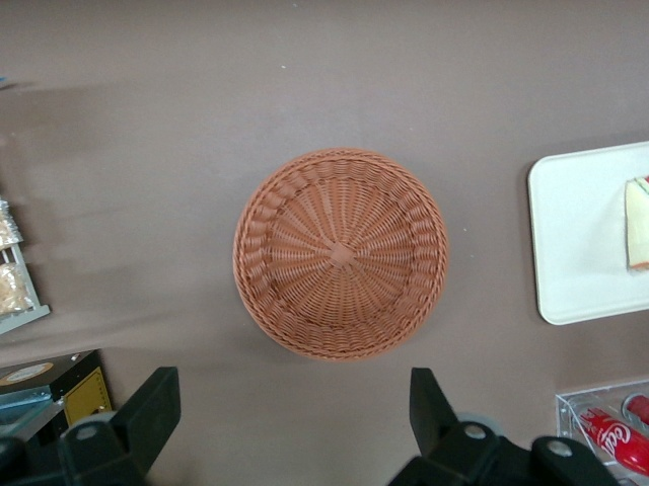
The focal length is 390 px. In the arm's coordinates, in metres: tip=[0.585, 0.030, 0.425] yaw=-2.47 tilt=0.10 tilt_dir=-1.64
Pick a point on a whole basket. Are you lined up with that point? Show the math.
Whole basket: at (340, 253)
Where the gripper would land: (298, 258)
Gap right in the image ≈ 0.061 m
Gap up in the image ≈ 0.006 m
Image right, in the arm's axes = (cos(yaw), sin(yaw)) = (cos(-2.47), sin(-2.47)) = (-0.783, -0.622)
Image up, in the arm's axes = (-sin(yaw), cos(yaw)) = (0.622, -0.783)
Move = gap right * image right + gap up * image up = 0.061 * (-0.783, -0.622) + 0.006 * (0.622, -0.783) = (-0.044, -0.043) m
Target = tip + move = (0.585, 0.030) + (-0.044, -0.043) = (0.541, -0.013) m
Distance to move = sqrt((-0.044)^2 + (-0.043)^2) = 0.062 m
Lined up (within 0.02 m)? 0.062 >= 0.02, so no
